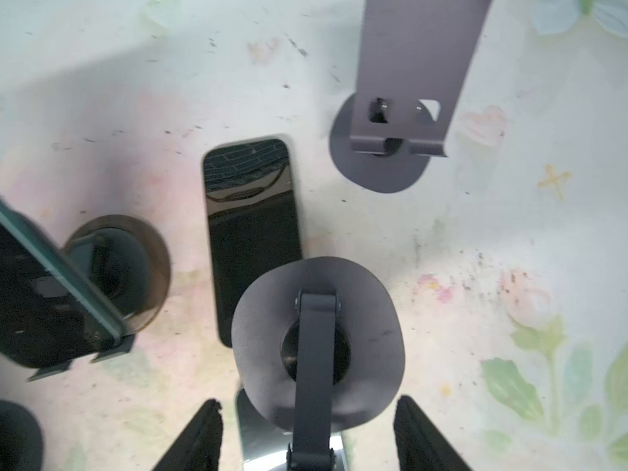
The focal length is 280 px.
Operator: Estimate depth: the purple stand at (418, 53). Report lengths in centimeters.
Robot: About 15.6 cm.
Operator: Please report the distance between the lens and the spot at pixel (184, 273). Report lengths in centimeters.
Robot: About 22.4 cm.
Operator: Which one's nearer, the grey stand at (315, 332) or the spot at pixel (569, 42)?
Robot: The grey stand at (315, 332).
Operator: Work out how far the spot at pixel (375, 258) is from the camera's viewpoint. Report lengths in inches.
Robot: About 8.8 in.
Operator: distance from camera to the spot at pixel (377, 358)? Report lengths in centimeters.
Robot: About 13.8 cm.
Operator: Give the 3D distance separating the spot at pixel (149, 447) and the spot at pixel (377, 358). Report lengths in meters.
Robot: About 0.193 m.
